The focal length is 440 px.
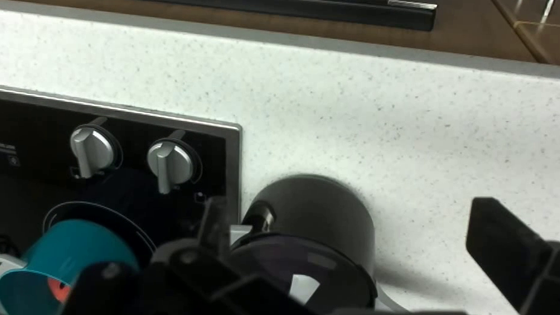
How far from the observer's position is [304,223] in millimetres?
307

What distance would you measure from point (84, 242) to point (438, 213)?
31.8cm

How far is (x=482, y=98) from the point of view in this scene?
0.304m

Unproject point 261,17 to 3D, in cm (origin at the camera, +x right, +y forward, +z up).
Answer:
(-1.8, 43.8, 13.8)

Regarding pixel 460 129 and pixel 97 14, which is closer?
pixel 460 129

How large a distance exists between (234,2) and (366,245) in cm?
27.6

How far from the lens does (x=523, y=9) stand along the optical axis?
505 millimetres

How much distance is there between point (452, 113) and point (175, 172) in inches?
8.80

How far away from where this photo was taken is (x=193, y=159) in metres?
0.374

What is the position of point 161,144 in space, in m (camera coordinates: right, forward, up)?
(-0.100, 0.368, 0.011)

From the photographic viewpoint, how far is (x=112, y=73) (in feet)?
1.165

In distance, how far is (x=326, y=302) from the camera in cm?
30.9

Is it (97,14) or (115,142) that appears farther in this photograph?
(115,142)

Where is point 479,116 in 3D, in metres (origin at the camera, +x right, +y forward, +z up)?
(0.137, 0.311, 0.028)

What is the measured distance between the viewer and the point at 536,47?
0.396 m

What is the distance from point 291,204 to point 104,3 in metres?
0.293

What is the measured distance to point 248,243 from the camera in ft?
0.999

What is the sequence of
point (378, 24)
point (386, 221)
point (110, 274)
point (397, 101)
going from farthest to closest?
1. point (378, 24)
2. point (386, 221)
3. point (397, 101)
4. point (110, 274)

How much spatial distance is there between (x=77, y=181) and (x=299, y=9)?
275 mm

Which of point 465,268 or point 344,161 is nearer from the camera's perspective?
point 344,161

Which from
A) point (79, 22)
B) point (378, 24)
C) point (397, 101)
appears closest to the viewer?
point (397, 101)

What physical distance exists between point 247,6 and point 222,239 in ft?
1.193

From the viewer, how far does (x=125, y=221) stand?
1.432ft
